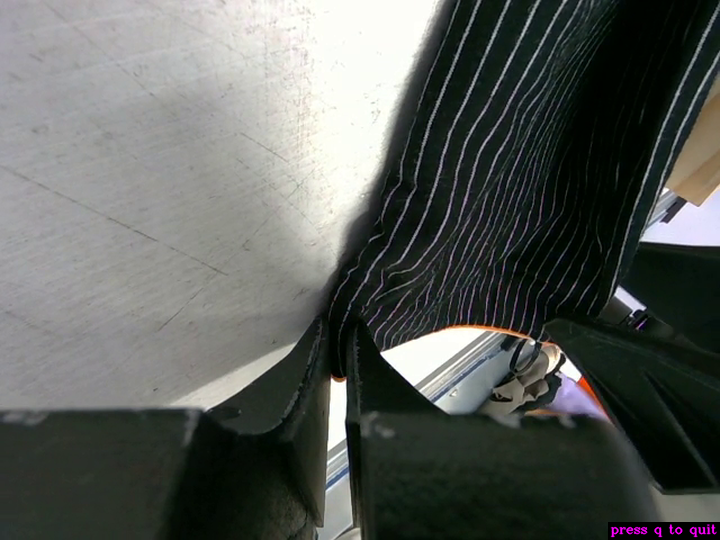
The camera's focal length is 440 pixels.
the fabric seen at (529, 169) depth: 5.7 in
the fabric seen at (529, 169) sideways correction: Right 2.4 in
